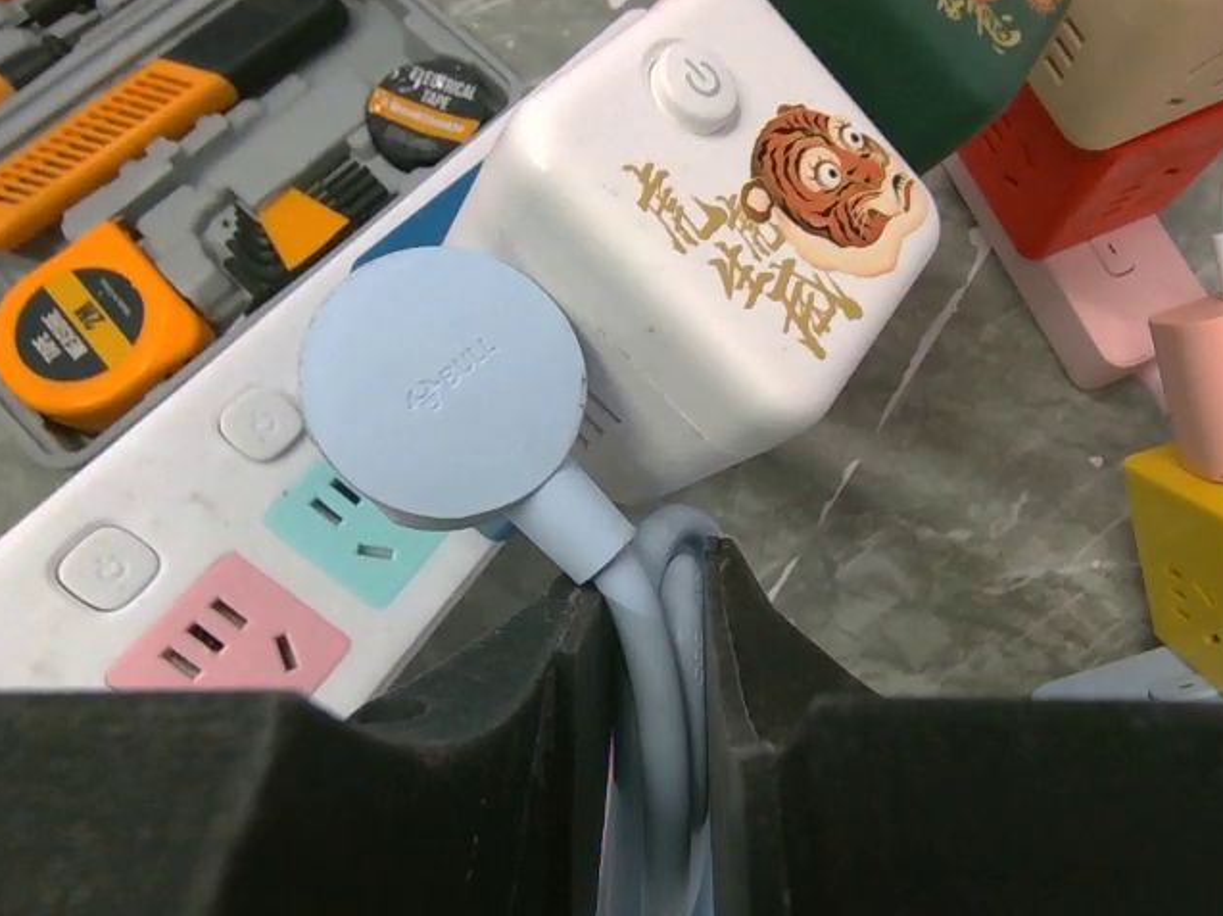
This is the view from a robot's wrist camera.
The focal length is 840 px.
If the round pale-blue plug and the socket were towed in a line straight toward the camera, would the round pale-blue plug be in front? yes
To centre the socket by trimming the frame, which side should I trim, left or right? right
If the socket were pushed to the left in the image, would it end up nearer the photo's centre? no
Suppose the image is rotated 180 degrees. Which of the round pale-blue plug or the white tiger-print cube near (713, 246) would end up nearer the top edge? the round pale-blue plug
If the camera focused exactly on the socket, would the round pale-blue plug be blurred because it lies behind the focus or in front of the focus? in front of the focus
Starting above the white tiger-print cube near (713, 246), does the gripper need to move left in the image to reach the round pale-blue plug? yes
